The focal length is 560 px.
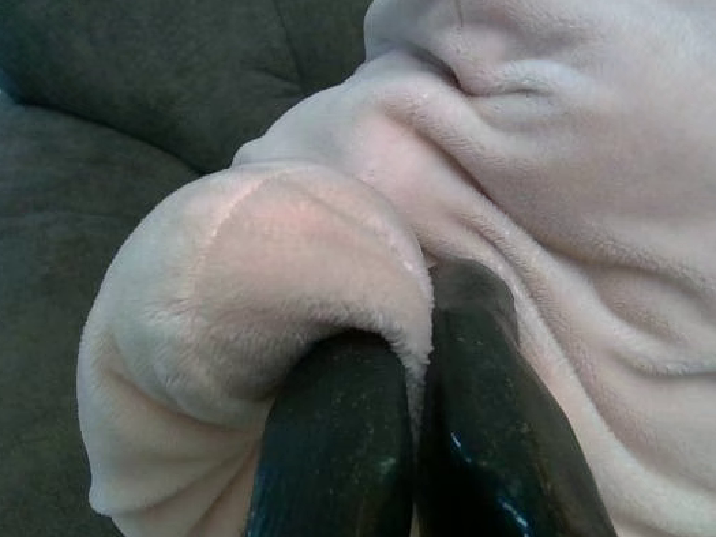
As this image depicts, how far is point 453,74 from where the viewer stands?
0.347 feet

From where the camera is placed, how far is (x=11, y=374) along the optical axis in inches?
12.80

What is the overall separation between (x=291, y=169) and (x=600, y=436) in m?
0.074

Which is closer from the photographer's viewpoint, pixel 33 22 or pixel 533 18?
pixel 533 18

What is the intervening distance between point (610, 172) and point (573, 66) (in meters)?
0.018

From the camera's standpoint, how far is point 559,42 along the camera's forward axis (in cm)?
9.0

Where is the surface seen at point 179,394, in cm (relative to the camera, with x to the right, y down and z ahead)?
(-2.3, 1.6, 7.0)

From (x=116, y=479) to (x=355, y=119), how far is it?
0.081 m

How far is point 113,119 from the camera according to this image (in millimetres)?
484

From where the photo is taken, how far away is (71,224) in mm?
426

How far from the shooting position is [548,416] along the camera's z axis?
61 millimetres

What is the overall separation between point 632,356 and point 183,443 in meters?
0.081

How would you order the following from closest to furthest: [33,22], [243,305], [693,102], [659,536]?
[243,305] < [693,102] < [659,536] < [33,22]

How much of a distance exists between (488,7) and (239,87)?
1.426 ft

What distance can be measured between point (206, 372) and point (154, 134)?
477mm

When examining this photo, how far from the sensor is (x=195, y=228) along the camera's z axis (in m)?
0.067

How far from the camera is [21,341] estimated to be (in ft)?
1.120

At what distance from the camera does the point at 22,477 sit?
0.290m

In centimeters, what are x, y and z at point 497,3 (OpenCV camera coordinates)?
(2.5, -4.7, 9.6)

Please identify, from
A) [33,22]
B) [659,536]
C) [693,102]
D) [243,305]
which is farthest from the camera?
[33,22]

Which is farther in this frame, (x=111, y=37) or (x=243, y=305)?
(x=111, y=37)

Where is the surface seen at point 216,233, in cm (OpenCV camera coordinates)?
(-1.7, -0.4, 6.6)

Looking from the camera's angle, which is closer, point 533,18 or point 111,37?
point 533,18
